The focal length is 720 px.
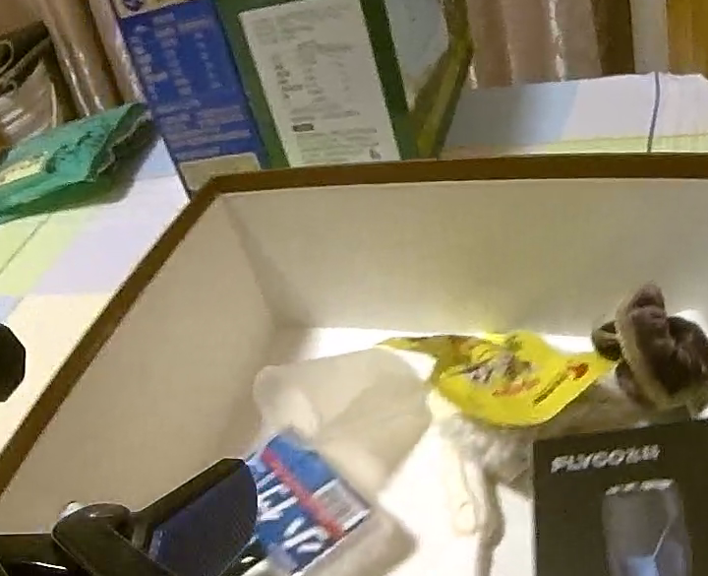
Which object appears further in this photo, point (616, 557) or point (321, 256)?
point (321, 256)

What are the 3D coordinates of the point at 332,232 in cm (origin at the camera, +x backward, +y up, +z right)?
(-41.0, 3.0, -1.2)

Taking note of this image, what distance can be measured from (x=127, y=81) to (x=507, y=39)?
907 millimetres

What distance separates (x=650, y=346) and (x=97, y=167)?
0.569 metres

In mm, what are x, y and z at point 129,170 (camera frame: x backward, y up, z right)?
(-745, 121, -239)

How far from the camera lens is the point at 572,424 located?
1.041 feet

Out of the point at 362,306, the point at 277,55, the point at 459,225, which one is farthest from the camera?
the point at 277,55

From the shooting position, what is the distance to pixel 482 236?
1.229ft

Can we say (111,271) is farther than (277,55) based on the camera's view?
Yes

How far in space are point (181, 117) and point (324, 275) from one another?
0.231 metres

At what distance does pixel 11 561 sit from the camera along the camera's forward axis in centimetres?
8.0

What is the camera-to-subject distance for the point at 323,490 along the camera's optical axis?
33.4cm

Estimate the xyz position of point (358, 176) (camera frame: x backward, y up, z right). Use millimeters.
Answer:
(-381, 58, 2)

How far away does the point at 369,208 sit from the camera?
389mm

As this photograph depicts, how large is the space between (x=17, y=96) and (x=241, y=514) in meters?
1.655

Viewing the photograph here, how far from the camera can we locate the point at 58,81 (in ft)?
5.440

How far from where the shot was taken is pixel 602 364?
0.324m

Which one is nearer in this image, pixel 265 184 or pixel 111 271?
pixel 265 184

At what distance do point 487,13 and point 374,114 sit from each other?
1001 mm

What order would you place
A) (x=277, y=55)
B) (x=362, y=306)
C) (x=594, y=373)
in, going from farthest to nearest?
(x=277, y=55)
(x=362, y=306)
(x=594, y=373)

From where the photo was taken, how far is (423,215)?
38.0cm

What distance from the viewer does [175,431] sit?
0.387m

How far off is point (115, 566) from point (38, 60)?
1.754 meters
